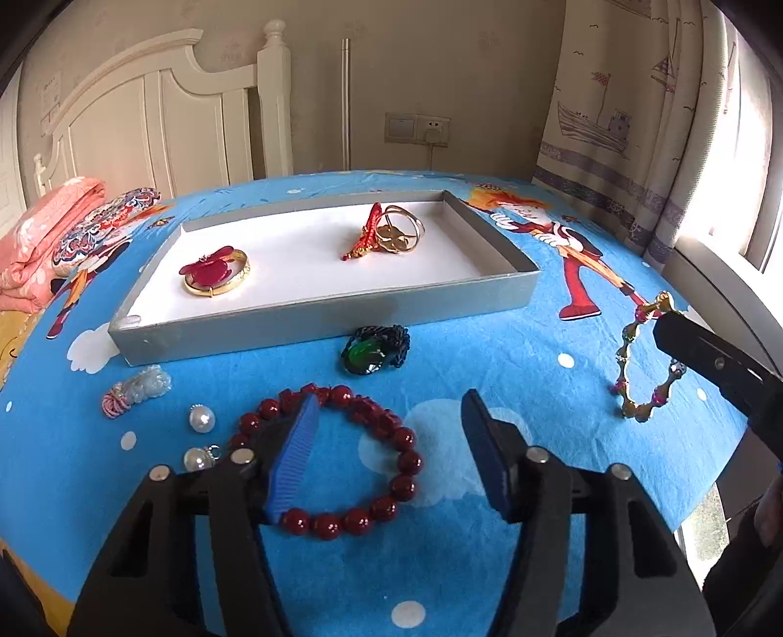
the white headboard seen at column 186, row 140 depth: 64.0 cm
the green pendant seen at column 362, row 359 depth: 16.0 cm
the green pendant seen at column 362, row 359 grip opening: 2.3 cm
